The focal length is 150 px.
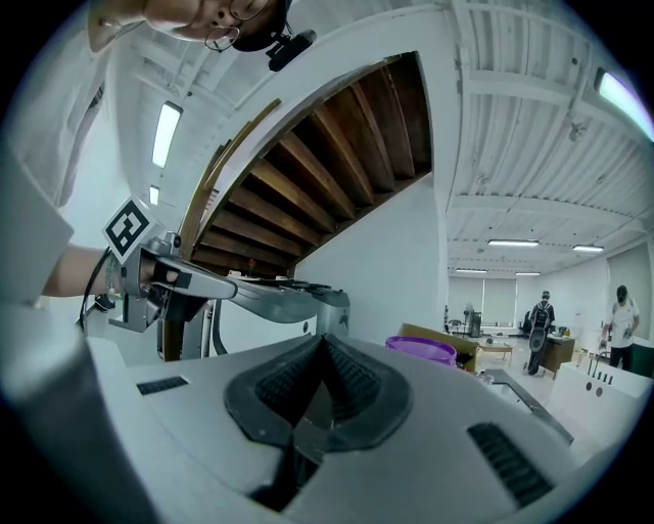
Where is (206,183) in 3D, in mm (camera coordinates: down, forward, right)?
(-695, 1118, -1146)

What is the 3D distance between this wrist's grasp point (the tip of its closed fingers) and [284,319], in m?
0.527

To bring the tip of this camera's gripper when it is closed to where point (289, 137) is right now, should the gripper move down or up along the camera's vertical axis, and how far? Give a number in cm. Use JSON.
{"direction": "up", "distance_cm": 85.3}

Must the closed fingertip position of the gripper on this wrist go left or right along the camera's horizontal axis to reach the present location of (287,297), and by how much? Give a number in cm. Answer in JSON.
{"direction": "left", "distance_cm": 17.7}

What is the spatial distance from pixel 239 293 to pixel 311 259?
141.6cm

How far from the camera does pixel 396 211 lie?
157.9 centimetres

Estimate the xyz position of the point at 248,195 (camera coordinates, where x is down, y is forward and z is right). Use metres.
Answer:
(-0.498, 1.091, -0.649)

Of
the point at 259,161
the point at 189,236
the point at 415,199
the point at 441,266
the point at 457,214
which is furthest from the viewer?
the point at 457,214

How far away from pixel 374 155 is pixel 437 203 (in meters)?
0.909

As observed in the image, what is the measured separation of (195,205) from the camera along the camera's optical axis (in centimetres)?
109.3

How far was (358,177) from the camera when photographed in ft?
4.143

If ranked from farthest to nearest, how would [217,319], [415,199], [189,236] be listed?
[415,199], [189,236], [217,319]

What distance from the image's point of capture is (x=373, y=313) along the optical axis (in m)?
1.515

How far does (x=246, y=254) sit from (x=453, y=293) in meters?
5.785

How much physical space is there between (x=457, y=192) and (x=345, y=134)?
1.831 m

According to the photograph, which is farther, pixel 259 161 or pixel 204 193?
pixel 204 193

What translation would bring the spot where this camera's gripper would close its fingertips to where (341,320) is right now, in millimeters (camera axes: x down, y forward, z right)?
(479, 1154, 104)

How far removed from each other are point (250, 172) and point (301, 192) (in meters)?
0.506

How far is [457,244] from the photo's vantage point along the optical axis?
313.3 centimetres

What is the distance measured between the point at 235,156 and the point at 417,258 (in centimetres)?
200.4

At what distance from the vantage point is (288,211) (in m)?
1.438

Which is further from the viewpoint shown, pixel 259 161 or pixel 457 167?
pixel 457 167

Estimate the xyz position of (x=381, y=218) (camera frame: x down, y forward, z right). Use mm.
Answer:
(-447, 1639, 570)

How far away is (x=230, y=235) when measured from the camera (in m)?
1.385

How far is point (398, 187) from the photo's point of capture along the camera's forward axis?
1.531 m

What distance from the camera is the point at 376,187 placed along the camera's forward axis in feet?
5.094

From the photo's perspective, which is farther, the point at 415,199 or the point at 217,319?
the point at 415,199
